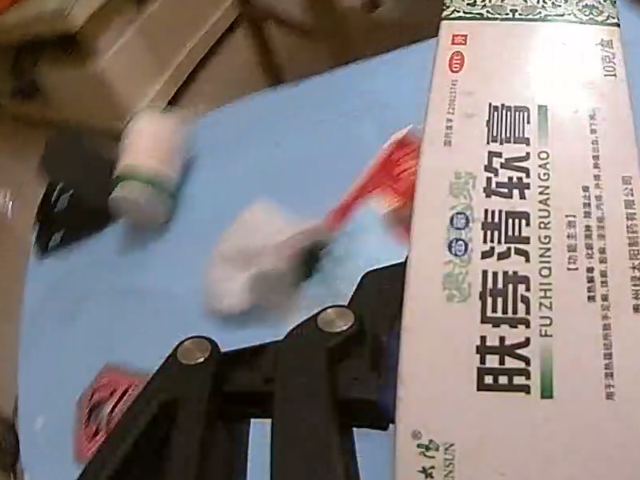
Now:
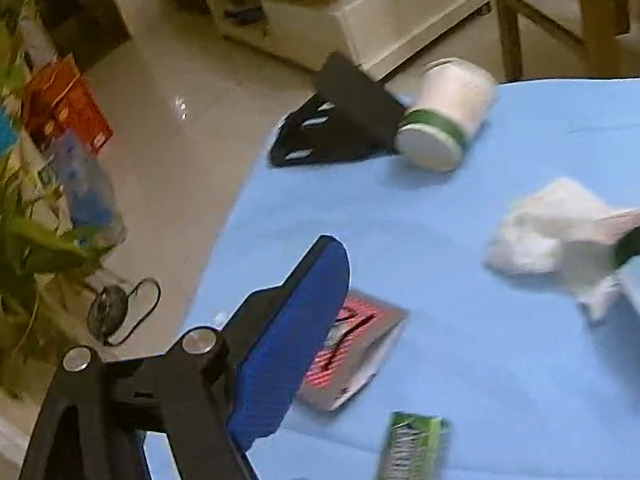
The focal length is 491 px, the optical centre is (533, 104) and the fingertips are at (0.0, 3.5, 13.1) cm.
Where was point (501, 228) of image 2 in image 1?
[211, 268]
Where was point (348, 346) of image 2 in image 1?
[113, 421]
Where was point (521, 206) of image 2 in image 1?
[224, 241]
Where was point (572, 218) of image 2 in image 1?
[258, 247]
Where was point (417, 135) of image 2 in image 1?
[119, 200]
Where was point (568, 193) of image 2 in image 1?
[257, 218]
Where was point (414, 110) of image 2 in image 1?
[117, 173]
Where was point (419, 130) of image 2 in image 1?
[119, 194]
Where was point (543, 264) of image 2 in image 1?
[240, 301]
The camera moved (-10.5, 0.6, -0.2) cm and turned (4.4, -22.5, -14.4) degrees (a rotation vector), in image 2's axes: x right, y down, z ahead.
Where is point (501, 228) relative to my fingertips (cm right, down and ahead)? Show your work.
In image 1: (211, 268)
Lens distortion: too large to triangulate
Depth by eye ≈ 32.5 cm
Right of the camera ≈ -2.2 cm
Down from the camera ≈ 8.4 cm
Offset = (right, down, depth) - fingertips = (-2.2, 8.4, 32.5) - (0.0, 3.5, 13.1) = (-2.2, 4.9, 19.4) cm
Between the fingers? no
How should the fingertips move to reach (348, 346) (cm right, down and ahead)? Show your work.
In image 1: (113, 421)
Lens distortion: too large to triangulate
Depth by eye ≈ 24.2 cm
Right of the camera ≈ -10.5 cm
Down from the camera ≈ 13.8 cm
Offset = (right, down, depth) - fingertips = (-10.5, 13.8, 24.2) - (0.0, 3.5, 13.1) = (-10.5, 10.3, 11.1) cm
Between the fingers? no
